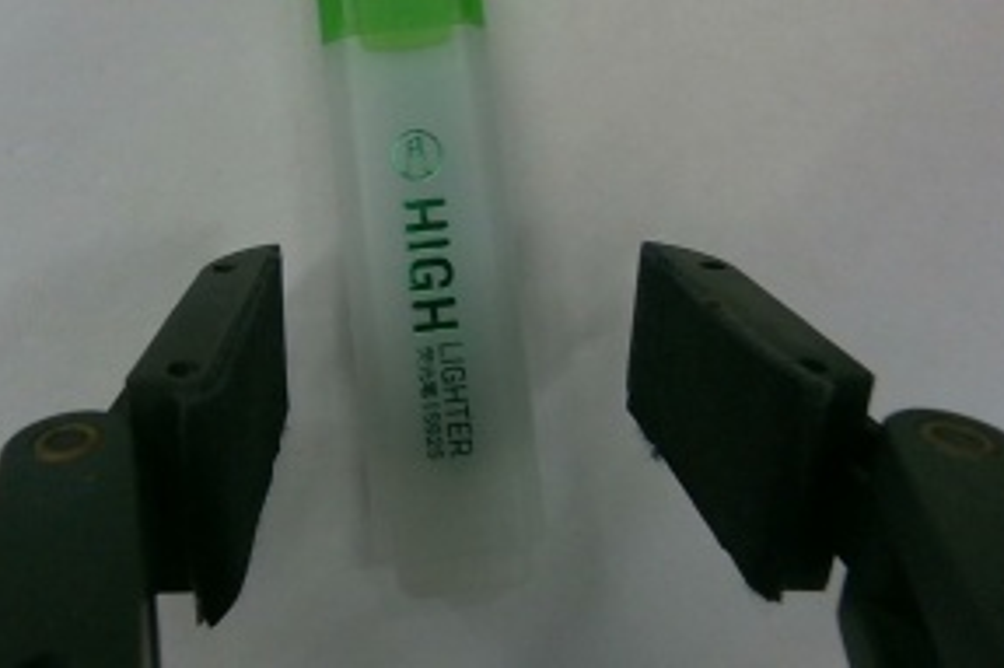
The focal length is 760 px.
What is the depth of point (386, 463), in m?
0.11
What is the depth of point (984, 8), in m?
0.12
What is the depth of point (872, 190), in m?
0.12
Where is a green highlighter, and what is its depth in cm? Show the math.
Position in the image: (439, 347)
Edges: (352, 214), (495, 199)
Apparent size = √((495 - 352)² + (214 - 199)²) = 144 px
Real size ≈ 2.1 cm
Depth = focal length · real size / apparent size = 760 · 2.1 / 144 = 11.1 cm
